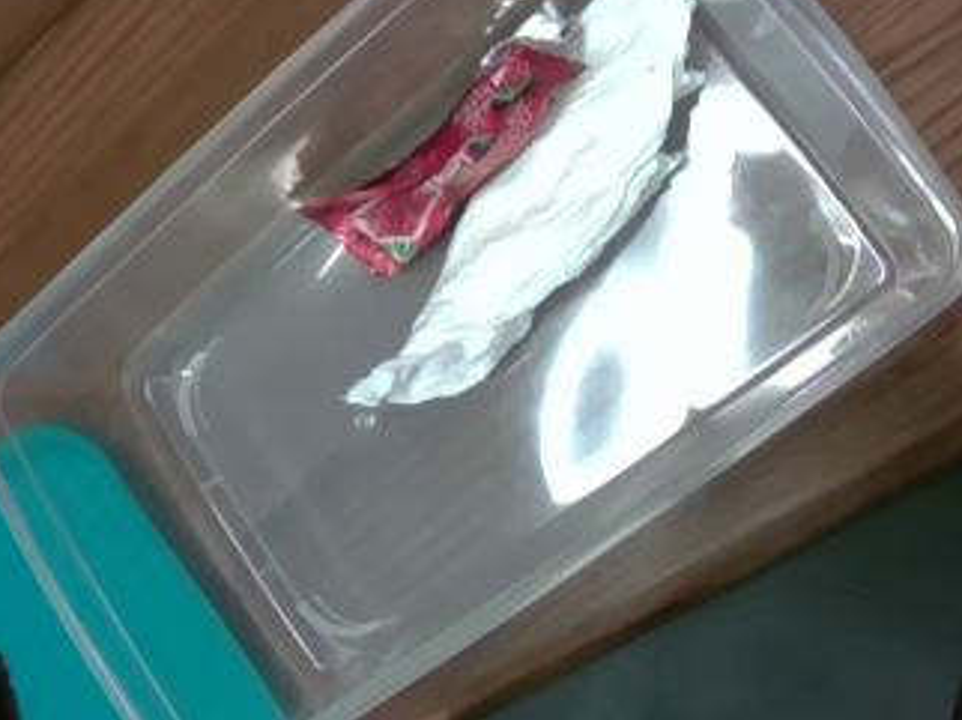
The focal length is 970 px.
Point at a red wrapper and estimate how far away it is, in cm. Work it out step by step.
Position in the image: (389, 216)
Edge pixels: (341, 244), (577, 66)
Size in the image = √((577 - 341)² + (244 - 66)²) = 296 px
Physical size ≈ 12.1 cm
Depth = focal length × physical size / size in the image = 970 × 12.1 / 296 = 39.7 cm
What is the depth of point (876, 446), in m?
0.365
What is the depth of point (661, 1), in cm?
34.5
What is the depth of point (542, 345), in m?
0.400
